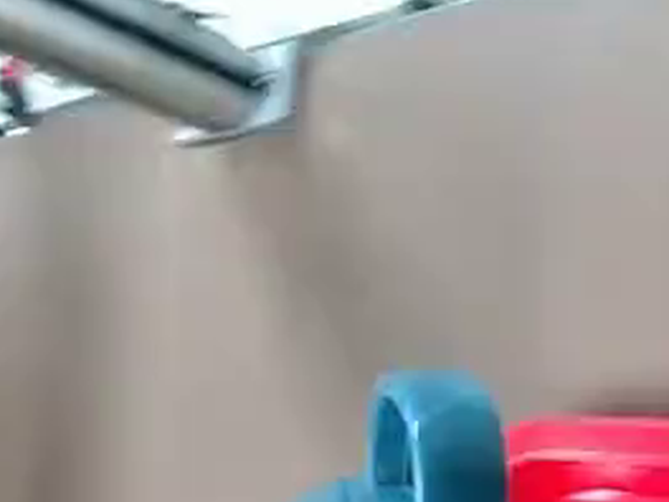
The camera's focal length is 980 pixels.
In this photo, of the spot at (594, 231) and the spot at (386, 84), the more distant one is the spot at (386, 84).
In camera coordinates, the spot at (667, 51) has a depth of 37 centimeters.
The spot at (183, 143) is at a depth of 54 centimeters.
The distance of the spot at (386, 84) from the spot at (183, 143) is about 14 centimeters.
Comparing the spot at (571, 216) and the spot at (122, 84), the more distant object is the spot at (122, 84).
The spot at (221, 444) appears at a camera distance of 48 centimeters.
